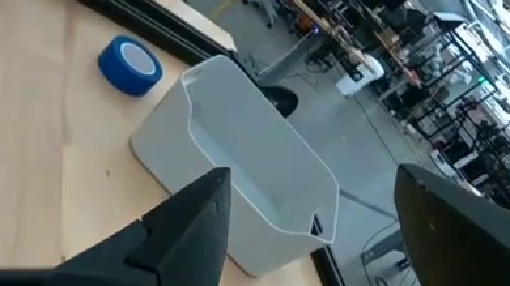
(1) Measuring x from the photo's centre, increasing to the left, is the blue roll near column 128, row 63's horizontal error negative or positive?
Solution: positive
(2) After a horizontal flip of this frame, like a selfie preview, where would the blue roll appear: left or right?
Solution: right
